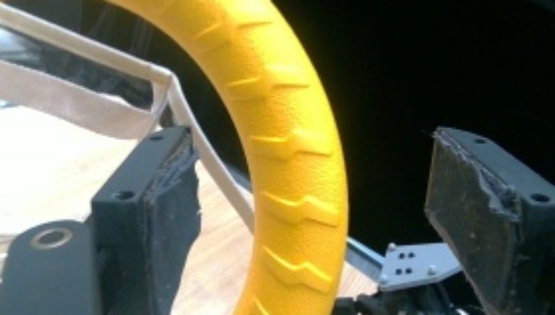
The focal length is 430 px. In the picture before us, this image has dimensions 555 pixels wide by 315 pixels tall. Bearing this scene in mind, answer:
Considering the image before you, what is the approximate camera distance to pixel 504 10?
0.97m

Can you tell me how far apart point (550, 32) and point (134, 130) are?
979mm

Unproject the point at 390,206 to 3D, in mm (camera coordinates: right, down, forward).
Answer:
(329, 142, 1242)

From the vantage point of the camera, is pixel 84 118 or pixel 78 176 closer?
pixel 84 118

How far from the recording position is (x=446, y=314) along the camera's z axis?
0.29 m

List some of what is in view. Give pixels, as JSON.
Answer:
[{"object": "ring", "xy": [293, 154]}]

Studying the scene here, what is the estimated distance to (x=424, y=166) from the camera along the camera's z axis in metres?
1.16

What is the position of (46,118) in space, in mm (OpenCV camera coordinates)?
(-272, -45, 513)

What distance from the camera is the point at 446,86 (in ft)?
3.55

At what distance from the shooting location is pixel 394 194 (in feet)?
4.02

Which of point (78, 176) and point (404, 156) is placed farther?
point (404, 156)

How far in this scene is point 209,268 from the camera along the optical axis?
41.6cm

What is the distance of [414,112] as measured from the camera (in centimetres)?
113.9

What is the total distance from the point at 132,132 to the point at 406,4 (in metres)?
0.96

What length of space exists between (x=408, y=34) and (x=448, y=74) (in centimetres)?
14.2

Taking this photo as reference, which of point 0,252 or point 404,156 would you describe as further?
point 404,156

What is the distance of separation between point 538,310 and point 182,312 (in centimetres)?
32.5

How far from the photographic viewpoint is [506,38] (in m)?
0.98
